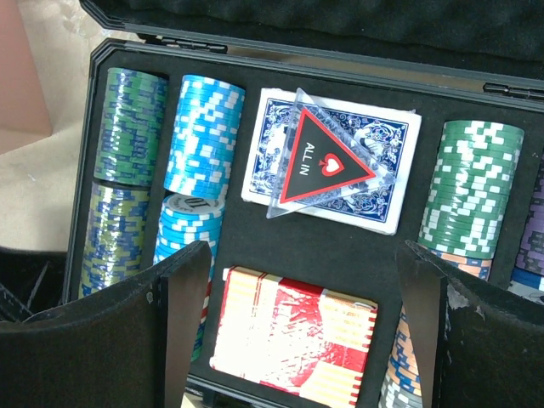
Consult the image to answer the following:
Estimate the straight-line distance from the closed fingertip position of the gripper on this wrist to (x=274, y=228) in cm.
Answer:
7.2

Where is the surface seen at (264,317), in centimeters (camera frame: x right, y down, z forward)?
(-0.4, 6.6, 21.5)

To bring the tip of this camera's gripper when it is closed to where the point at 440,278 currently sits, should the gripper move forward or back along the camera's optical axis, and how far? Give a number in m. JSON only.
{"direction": "back", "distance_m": 0.052}

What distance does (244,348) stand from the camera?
221mm

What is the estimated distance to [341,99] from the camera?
0.203 metres

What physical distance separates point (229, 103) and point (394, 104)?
9.2 centimetres

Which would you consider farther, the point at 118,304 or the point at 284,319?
the point at 284,319

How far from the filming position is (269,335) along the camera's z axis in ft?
0.706

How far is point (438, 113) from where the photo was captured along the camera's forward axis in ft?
0.622

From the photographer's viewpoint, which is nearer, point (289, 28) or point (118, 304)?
point (118, 304)

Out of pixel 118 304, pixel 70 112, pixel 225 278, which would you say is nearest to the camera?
pixel 118 304

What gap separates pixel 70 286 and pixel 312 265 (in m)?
0.174

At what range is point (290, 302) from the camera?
0.690 feet

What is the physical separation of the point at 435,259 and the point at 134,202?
18.7 centimetres

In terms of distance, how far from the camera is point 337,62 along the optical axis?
0.205 meters

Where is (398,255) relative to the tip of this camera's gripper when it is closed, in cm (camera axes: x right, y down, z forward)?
(3.8, 0.3, -0.4)

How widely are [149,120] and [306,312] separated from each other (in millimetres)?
149

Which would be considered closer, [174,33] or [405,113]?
[405,113]

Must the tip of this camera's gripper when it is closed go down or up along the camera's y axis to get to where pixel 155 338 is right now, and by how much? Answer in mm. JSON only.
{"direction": "down", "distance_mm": 17}

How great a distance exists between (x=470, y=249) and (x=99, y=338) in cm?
16.4

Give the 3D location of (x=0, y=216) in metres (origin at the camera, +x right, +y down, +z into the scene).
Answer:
(-0.241, 0.011, 0.351)

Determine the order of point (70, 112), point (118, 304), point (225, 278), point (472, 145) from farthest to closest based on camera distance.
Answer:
point (70, 112) → point (225, 278) → point (472, 145) → point (118, 304)

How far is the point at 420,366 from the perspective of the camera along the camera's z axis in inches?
4.56

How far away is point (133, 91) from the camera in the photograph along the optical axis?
228mm

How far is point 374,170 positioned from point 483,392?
0.437 feet

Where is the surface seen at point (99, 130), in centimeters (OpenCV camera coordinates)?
(-11.1, -4.7, 24.9)

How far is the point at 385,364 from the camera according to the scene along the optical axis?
0.205 metres
